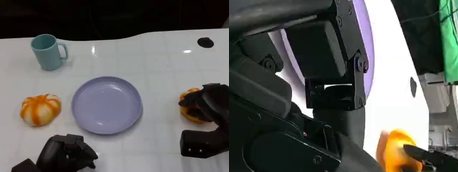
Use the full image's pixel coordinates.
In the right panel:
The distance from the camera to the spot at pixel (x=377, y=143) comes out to 0.398 m.
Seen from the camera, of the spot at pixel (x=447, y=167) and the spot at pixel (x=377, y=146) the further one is the spot at pixel (x=377, y=146).
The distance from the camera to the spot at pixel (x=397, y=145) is 0.400 m.
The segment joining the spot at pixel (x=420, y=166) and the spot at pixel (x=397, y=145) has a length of 0.045 m.
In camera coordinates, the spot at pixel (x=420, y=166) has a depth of 0.382 m.
